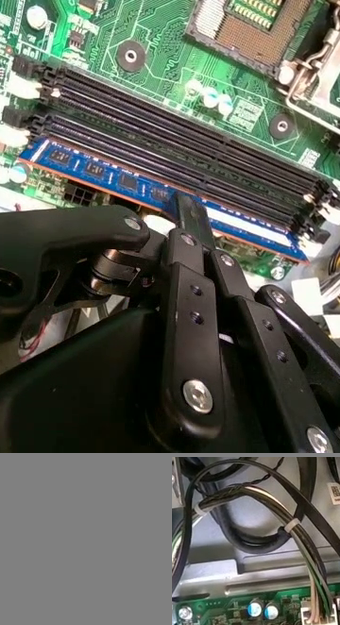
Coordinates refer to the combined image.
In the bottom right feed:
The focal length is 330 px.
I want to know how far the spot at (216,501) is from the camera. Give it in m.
0.167 meters
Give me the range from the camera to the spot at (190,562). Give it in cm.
21.4 centimeters
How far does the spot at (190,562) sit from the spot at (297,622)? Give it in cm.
7.8 centimeters
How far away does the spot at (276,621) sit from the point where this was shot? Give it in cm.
18.9 centimeters
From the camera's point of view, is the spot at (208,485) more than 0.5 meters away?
No
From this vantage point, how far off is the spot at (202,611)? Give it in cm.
20.2 centimeters
